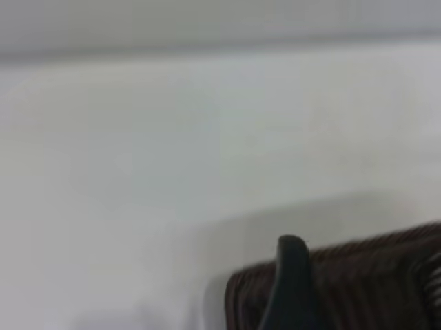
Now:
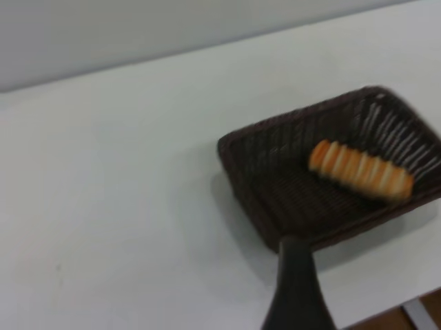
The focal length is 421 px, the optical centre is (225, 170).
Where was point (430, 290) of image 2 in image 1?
out of view
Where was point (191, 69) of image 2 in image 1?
[213, 102]
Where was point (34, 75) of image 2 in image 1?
[4, 69]
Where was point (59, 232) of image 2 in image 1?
out of view
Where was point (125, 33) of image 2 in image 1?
[137, 37]
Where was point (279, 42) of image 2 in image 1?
[334, 82]
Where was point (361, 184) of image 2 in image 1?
out of view
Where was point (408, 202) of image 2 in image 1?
out of view
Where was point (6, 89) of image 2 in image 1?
out of view
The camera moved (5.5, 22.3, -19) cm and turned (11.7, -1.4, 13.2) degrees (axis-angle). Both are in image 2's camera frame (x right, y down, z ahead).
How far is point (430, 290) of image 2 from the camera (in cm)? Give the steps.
Same point in image 1: out of view, so can't triangulate
Depth by eye ~ 55.4 cm
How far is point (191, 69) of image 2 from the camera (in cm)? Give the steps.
Same point in image 1: (213, 102)
Lens distortion: small
Without the rotation = (213, 102) rotated by (-11.7, 1.4, -13.2) degrees = (218, 191)
Disparity in y = 191 - 69 = 122 px
Pixels from centre = 191 - 170 = 21 px
Depth = (focal length * move down - pixels from centre * move ahead) / disparity = (421 * 22.3 - 21 * (-19)) / 122 = (9388.3 - (-399)) / 122 = 9787.3 / 122 = 80.2 cm
